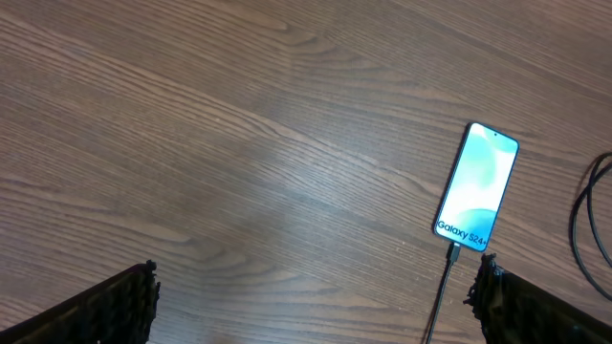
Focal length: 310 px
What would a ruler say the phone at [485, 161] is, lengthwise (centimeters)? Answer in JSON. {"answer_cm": 15.5}
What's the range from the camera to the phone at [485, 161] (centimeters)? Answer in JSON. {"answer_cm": 40.3}
